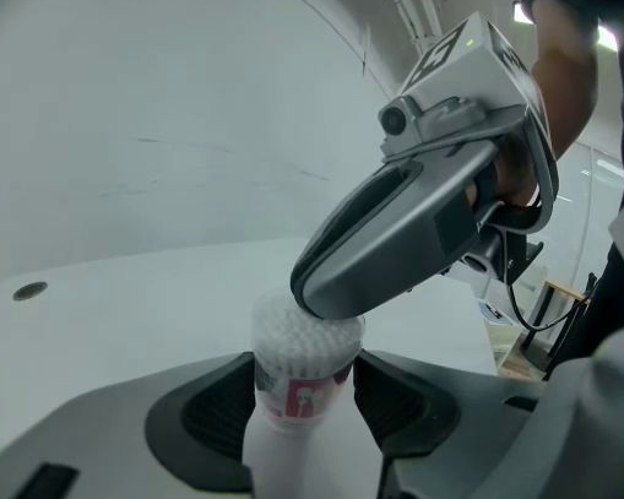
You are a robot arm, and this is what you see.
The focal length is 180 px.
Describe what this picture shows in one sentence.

A gripper with black ribbed jaws holds a clear tub of cotton swabs over a white table while a second grey gripper device, held by a person, reaches toward the top of it.

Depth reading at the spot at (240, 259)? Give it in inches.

Around 16.0 inches

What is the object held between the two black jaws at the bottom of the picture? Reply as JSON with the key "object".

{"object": "container of cotton swabs"}

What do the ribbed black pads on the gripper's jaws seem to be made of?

They seem to be made of a flexible rubber or soft plastic.

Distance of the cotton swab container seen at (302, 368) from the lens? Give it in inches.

Around 2.5 inches

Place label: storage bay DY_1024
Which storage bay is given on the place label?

Bay DY_1024

